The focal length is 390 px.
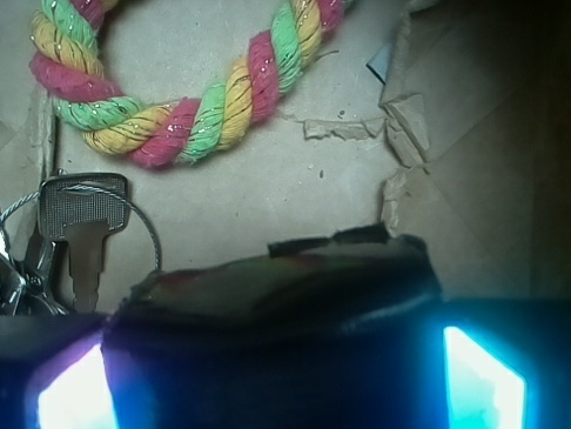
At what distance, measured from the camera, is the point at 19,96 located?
0.352 ft

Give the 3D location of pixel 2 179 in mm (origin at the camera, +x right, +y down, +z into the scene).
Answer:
(-85, -10, 109)

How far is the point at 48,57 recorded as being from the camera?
3.68 inches

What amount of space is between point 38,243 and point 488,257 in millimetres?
144

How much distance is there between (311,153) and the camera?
0.12 m

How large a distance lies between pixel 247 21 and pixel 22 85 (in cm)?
7.0

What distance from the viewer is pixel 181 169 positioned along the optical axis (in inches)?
4.74

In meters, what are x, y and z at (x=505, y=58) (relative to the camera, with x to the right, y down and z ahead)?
(0.069, -0.049, 0.119)

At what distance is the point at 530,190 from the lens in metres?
0.13

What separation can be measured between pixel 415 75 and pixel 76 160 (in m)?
0.11

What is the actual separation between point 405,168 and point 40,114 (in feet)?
0.37

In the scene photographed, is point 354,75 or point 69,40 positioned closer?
point 69,40

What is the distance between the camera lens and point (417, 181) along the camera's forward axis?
0.413 feet

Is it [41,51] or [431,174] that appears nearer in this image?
[41,51]

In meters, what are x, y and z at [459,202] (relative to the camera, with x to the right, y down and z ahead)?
(0.057, -0.004, 0.128)

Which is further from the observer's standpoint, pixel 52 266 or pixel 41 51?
pixel 52 266

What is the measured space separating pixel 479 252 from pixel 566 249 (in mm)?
27

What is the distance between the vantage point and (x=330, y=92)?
0.12 meters

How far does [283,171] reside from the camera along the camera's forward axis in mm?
124

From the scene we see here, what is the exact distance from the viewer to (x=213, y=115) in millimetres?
105
